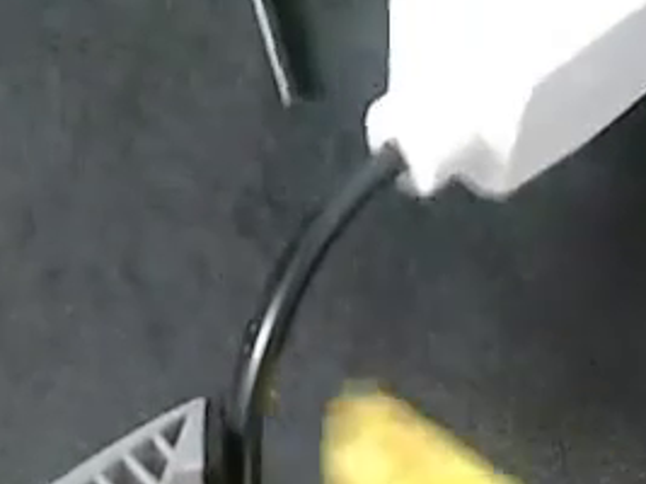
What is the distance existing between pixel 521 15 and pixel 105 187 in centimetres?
8.3

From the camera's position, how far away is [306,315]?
0.516ft

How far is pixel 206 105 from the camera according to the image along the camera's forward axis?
0.160 meters

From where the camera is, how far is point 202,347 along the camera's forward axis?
0.162 m

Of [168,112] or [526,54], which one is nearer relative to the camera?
[526,54]

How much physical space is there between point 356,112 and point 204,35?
0.084 ft

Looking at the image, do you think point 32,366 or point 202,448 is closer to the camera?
point 202,448

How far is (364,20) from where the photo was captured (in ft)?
0.501

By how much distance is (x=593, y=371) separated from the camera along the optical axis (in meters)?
0.146

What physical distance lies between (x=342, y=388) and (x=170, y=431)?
0.042 metres

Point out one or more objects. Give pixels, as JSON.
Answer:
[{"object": "black cable", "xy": [264, 356]}]

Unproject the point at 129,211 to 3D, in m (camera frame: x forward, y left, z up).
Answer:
(0.165, 0.029, 0.005)

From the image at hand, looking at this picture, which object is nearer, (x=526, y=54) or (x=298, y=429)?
(x=526, y=54)

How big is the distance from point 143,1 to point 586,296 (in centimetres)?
7.6

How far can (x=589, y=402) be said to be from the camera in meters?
0.146

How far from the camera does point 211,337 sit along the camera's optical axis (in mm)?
162

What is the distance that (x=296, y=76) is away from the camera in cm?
15.6

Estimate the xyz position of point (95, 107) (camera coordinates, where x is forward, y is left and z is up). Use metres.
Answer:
(0.166, 0.034, 0.020)
